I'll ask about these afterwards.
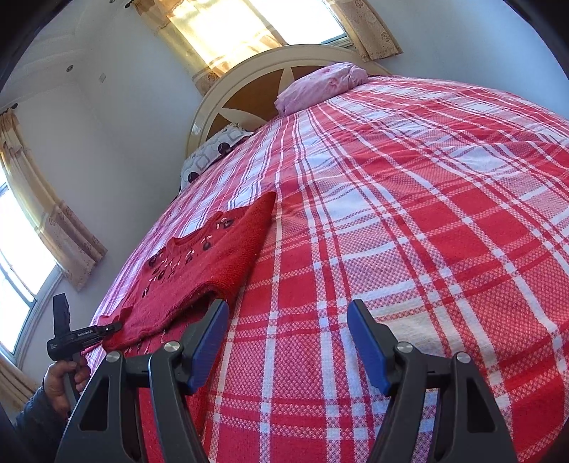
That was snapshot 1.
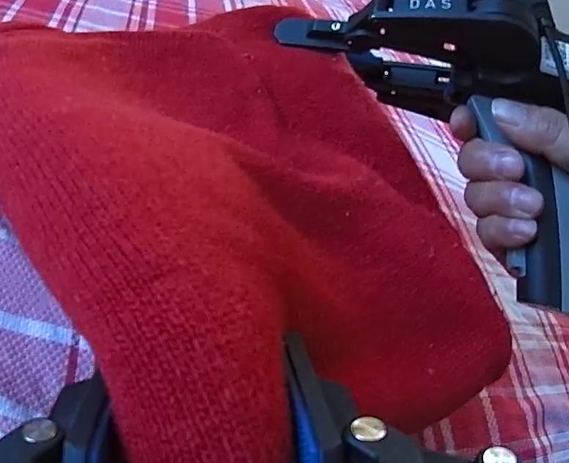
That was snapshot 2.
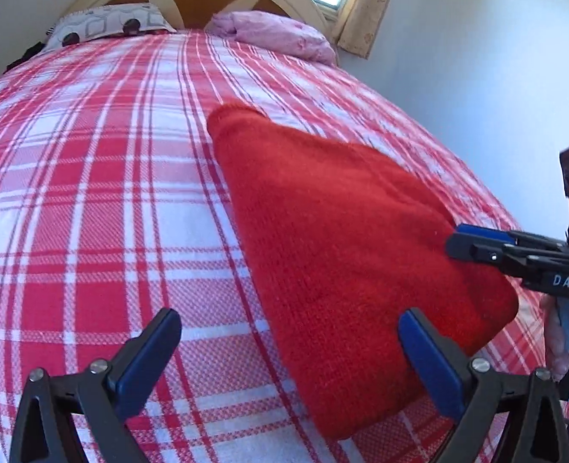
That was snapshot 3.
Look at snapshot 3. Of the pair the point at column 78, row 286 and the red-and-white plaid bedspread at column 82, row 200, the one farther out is the red-and-white plaid bedspread at column 82, row 200.
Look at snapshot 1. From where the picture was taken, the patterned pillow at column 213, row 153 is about 1261 mm away.
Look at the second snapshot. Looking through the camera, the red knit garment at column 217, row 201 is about 122 mm away.
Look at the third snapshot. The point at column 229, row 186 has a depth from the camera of 177 mm.
